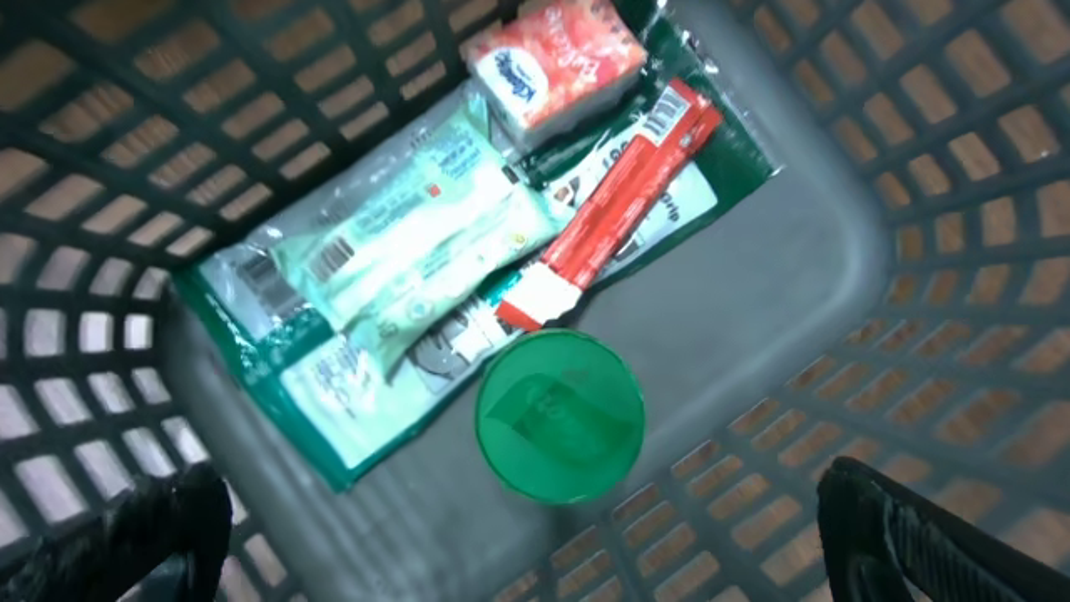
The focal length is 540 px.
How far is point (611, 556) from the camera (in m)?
0.241
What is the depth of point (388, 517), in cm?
28.6
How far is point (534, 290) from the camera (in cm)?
26.9
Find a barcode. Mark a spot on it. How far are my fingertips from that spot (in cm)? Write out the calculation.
Where the fingertips would meet: pixel (531, 493), depth ≈ 9.5 cm
Barcode: pixel (336, 253), depth ≈ 25.9 cm
Ahead = object depth − fingertip depth = 25.9 − 9.5 = 16.4 cm
Right of the fingertips ≈ -9.4 cm
Down from the fingertips ≈ -5.7 cm
Distance = √(ahead² + right² + down²) = √(16.4² + (-9.4)² + (-5.7)²) = 19.7 cm
